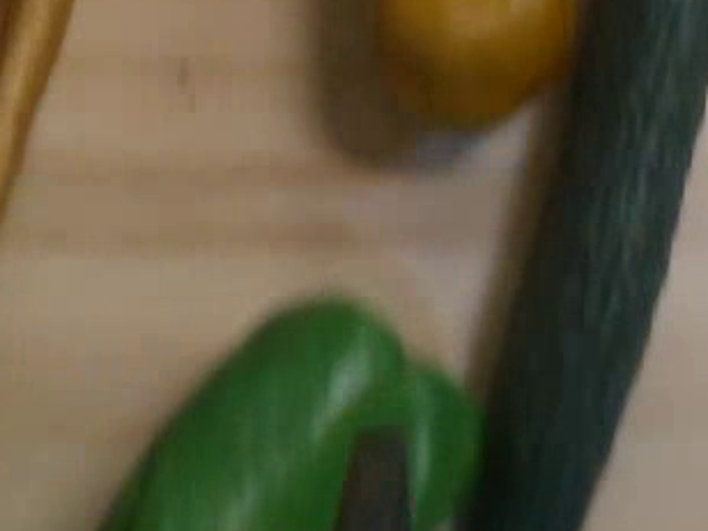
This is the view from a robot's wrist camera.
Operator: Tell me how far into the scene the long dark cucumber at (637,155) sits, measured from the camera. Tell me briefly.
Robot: Roughly 0.354m from the viewpoint.
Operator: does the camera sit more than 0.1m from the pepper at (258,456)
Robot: Yes.
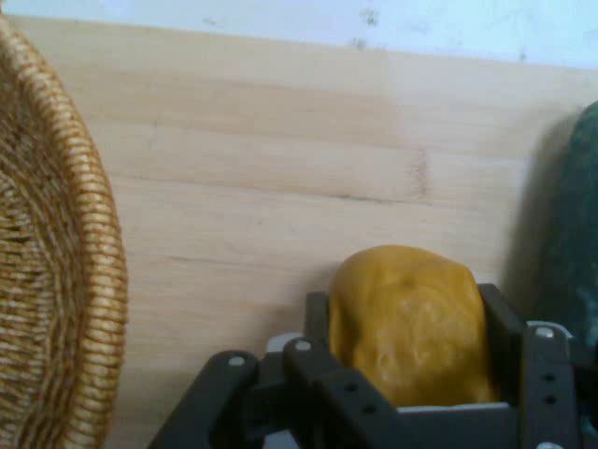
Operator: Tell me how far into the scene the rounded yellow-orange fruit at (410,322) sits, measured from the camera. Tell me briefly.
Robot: Roughly 0.158m from the viewpoint.
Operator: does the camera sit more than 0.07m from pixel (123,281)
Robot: Yes.
